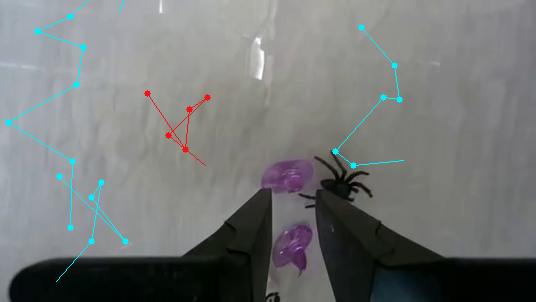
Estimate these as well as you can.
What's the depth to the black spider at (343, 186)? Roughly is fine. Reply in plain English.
Estimated at 13 cm.

